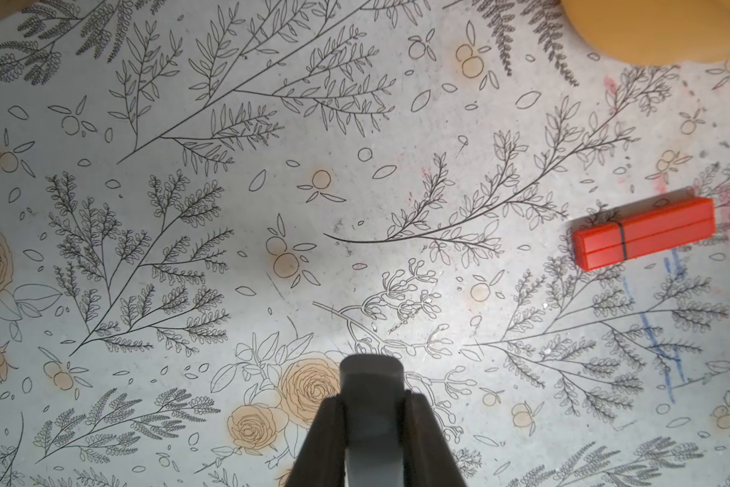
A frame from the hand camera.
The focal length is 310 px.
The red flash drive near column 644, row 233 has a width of 17 millimetres.
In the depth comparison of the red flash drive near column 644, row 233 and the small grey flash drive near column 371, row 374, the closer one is the small grey flash drive.
